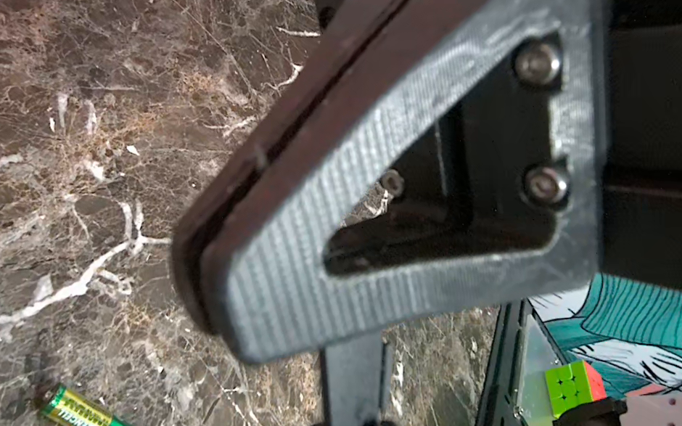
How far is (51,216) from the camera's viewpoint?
0.276 meters

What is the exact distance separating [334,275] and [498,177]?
0.044m

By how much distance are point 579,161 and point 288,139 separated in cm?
5.4

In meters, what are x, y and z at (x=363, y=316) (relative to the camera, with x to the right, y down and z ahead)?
(0.003, 0.014, 0.072)

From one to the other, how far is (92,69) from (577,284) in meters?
0.332

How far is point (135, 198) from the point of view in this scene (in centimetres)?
31.8

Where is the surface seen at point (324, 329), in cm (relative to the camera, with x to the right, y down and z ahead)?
(-0.2, 1.5, 6.8)

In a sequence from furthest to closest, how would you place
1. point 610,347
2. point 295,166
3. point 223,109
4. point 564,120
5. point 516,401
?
point 610,347
point 516,401
point 223,109
point 564,120
point 295,166

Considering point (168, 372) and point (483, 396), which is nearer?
point (168, 372)

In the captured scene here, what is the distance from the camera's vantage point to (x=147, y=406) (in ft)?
0.917

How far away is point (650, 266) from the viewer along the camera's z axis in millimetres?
96

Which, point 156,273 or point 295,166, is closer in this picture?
point 295,166

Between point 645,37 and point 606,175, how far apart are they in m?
0.025

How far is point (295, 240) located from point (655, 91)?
73mm

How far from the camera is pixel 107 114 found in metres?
0.324

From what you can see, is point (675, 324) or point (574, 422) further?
point (675, 324)

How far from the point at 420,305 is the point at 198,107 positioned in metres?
0.348

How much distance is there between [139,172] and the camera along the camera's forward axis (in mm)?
328

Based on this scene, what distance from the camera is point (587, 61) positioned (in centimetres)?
8.3

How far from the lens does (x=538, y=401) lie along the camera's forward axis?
64.1cm

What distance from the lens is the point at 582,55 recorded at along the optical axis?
0.270ft

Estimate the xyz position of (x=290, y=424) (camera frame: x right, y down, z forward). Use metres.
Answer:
(-0.034, 0.134, 0.347)

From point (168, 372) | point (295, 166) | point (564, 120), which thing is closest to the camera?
point (295, 166)
